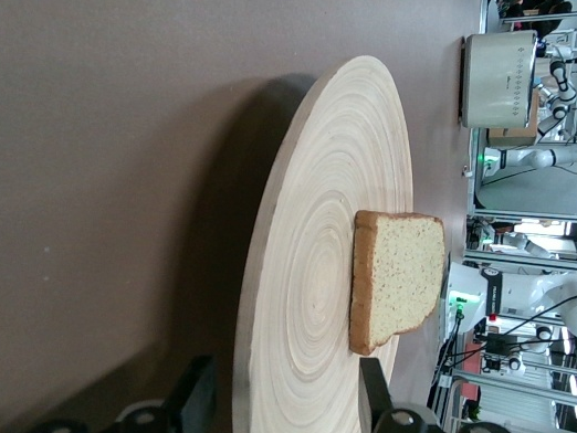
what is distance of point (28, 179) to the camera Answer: About 122 millimeters.
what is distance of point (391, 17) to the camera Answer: About 452 millimeters.
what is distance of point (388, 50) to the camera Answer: About 452 millimeters.
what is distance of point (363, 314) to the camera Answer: About 333 millimeters.
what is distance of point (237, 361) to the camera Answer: About 153 millimeters.
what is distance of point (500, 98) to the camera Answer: About 1086 millimeters.
